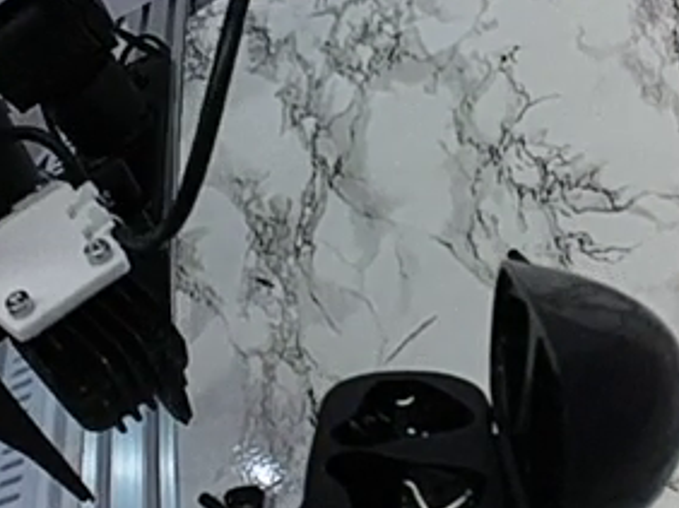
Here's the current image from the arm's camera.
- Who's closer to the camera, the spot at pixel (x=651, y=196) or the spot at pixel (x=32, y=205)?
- the spot at pixel (x=32, y=205)
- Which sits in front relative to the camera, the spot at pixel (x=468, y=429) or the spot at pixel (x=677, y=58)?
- the spot at pixel (x=468, y=429)
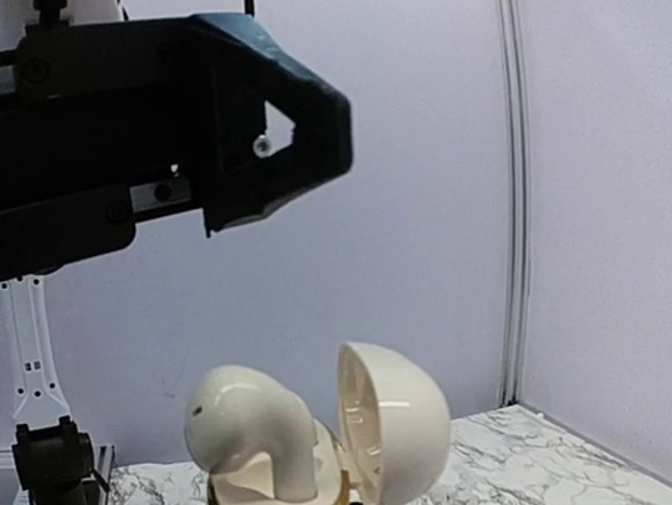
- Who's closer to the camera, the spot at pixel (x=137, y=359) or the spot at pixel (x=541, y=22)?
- the spot at pixel (x=137, y=359)
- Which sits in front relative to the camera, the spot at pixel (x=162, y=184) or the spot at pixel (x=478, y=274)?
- the spot at pixel (x=162, y=184)
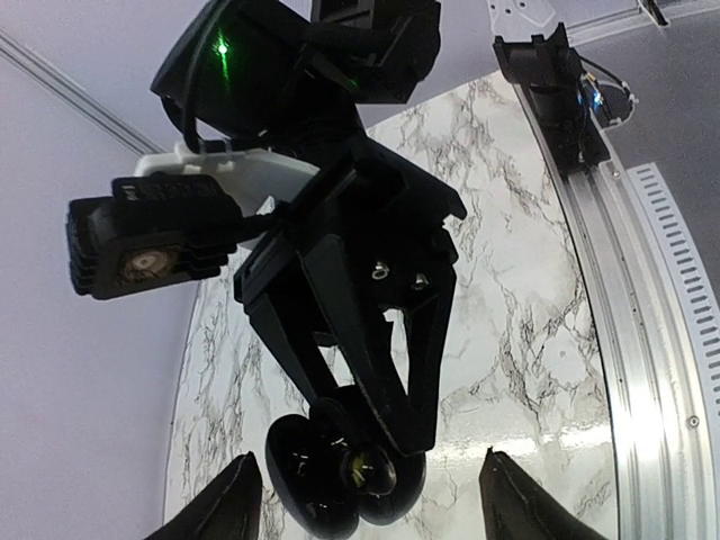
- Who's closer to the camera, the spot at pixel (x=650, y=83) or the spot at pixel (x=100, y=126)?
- the spot at pixel (x=650, y=83)
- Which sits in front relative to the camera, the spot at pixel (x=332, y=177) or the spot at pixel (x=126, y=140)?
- the spot at pixel (x=332, y=177)
